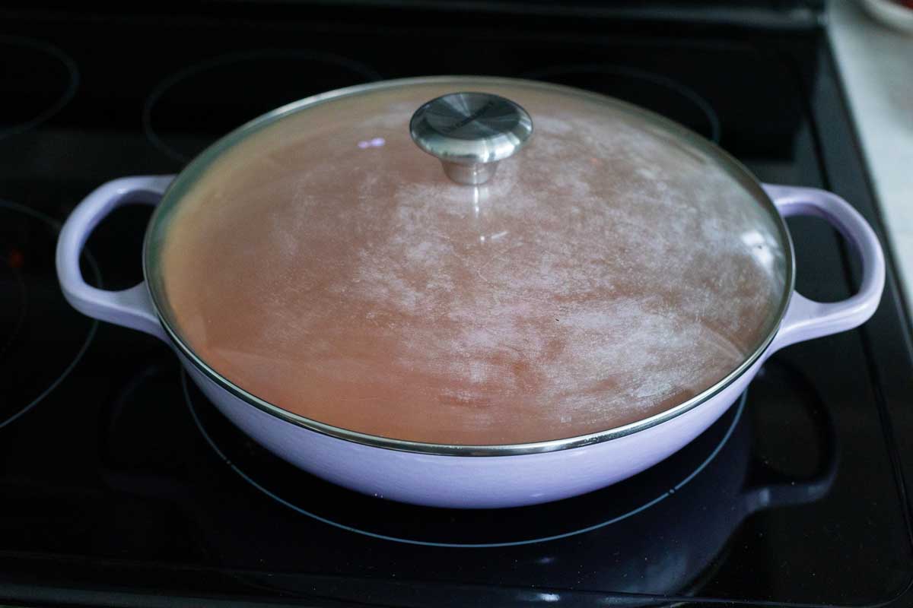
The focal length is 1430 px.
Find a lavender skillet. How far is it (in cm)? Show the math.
Position in the image: (472, 470)
Edges: (63, 291), (868, 316)
Apparent span = √((868 − 63)² + (316 − 291)²) = 805 px
True span ≈ 36.9 cm
Distance = focal length × true span / apparent span = 1430 × 36.9 / 805 = 65.5 cm
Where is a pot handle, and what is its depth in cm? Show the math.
Position in the image: (864, 246)
Edges: (826, 191), (831, 332)
Apparent span = √((831 − 826)² + (332 − 191)²) = 141 px
True span ≈ 6.9 cm
Distance = focal length × true span / apparent span = 1430 × 6.9 / 141 = 70.0 cm
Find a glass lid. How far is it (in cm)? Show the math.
Position in the image: (469, 264)
Edges: (145, 259), (789, 273)
Apparent span = √((789 − 145)² + (273 − 259)²) = 644 px
True span ≈ 30.4 cm
Distance = focal length × true span / apparent span = 1430 × 30.4 / 644 = 67.5 cm
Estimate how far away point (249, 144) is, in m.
0.764
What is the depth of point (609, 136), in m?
0.750
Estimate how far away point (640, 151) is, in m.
0.742
